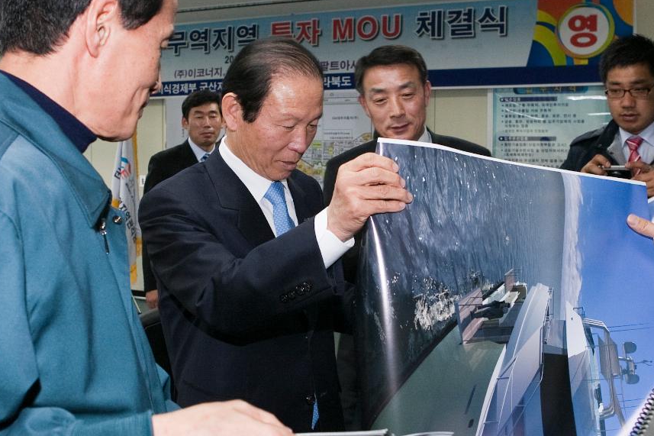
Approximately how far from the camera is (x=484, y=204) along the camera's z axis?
118 cm

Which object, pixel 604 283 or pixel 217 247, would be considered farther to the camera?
pixel 217 247

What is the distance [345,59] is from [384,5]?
595mm

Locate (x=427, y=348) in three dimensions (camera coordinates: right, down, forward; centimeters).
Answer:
(17, 22, 113)

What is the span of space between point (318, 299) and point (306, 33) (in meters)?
5.43

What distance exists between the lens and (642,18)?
5.30 m

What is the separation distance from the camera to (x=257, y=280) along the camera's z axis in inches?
51.5

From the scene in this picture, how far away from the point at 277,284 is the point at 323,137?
5.19 metres

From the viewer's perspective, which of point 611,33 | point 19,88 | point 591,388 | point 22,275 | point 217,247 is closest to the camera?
point 22,275

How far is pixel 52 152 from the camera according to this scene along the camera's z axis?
0.90 m

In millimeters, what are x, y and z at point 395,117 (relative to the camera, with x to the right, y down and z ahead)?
(286, -419, 2809)

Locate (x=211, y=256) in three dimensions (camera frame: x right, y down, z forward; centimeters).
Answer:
(-24, 8, 146)

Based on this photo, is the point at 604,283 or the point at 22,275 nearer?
the point at 22,275

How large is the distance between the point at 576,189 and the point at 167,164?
12.1ft

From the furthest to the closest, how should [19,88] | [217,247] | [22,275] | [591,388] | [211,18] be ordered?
1. [211,18]
2. [217,247]
3. [591,388]
4. [19,88]
5. [22,275]

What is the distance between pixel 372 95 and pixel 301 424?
1642 mm

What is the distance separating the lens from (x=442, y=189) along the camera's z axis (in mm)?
1183

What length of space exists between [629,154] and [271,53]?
195 cm

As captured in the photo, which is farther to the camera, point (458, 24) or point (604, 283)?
point (458, 24)

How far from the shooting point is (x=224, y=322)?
1382 mm

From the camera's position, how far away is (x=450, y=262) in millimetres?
1161

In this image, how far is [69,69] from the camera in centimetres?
95

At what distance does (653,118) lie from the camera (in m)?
2.92
